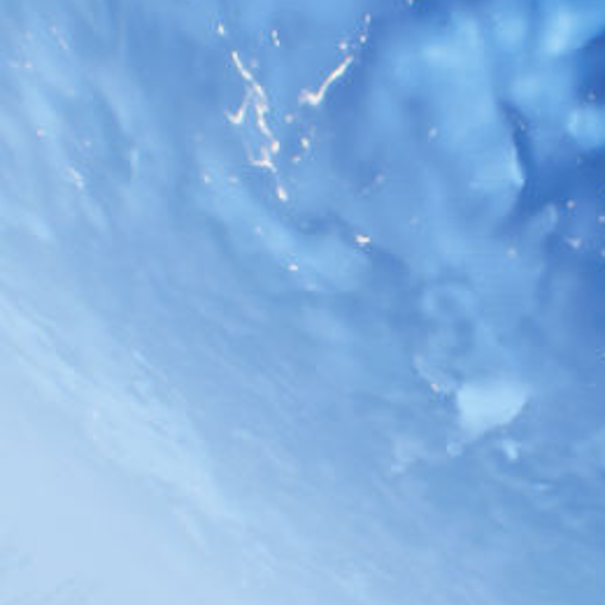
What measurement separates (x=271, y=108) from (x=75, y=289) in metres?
15.7

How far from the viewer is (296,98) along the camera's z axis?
42.1 feet

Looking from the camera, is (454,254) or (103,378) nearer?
(454,254)

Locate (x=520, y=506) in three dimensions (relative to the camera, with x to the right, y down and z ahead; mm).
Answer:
(5147, 4817, 16727)

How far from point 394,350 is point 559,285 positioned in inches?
208

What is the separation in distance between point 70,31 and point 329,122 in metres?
6.58

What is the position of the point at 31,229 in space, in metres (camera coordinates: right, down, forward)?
(-8.12, -2.24, 25.99)

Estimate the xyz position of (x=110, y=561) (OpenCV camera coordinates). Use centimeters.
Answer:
(-1784, 2560, 7805)

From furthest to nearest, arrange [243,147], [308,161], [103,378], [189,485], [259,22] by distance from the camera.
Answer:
[189,485] → [103,378] → [243,147] → [308,161] → [259,22]

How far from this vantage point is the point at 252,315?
19.5 m

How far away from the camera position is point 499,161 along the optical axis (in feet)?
34.6

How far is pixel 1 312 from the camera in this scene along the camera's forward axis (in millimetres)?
36115

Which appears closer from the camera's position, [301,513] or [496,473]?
[496,473]

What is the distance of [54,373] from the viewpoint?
123ft

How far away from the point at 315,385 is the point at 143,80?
8361mm

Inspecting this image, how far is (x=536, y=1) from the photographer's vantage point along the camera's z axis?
28.1 ft

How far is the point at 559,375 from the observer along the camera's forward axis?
1267 centimetres

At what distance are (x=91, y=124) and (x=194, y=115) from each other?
409cm

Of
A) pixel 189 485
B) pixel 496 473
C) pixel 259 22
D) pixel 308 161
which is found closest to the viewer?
pixel 259 22

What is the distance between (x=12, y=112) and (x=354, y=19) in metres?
12.7

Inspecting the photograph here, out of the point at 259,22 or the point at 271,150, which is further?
the point at 271,150

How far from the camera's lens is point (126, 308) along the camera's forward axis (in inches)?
992

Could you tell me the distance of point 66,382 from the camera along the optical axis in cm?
3742
